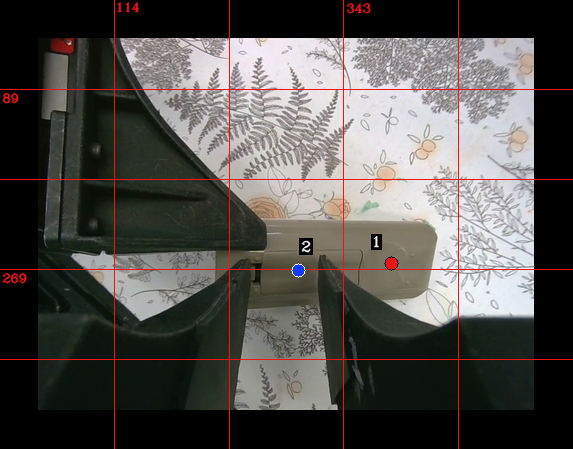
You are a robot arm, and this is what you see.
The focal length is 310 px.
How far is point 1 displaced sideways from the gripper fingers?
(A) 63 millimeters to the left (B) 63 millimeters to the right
B
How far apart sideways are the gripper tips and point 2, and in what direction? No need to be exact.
8 millimeters to the right
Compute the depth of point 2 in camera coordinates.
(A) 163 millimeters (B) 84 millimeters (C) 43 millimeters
A
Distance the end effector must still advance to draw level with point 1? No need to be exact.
17 millimeters
